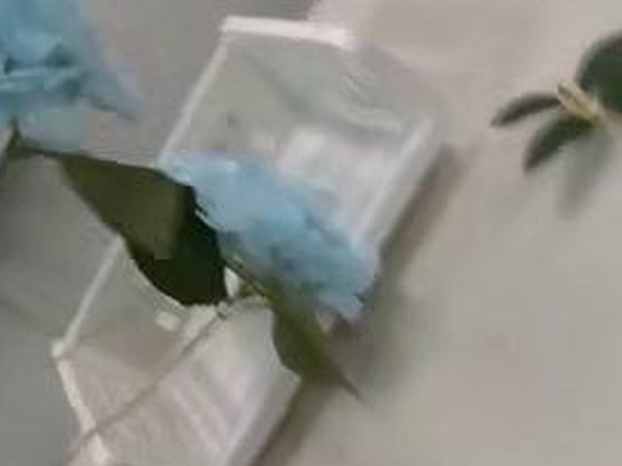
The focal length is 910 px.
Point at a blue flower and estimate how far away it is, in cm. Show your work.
Pixel: (258, 219)
Opposite edges: (244, 268), (294, 182)
Size in the image = √((294 - 244)² + (268 - 182)²) = 99 px
Actual size ≈ 7.0 cm
Depth = focal length × actual size / size in the image = 910 × 7.0 / 99 = 64.3 cm
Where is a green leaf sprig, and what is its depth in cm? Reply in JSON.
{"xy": [620, 74], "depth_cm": 53.7}
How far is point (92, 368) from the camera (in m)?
0.86
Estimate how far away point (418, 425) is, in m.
0.58
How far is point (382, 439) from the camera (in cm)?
60.7
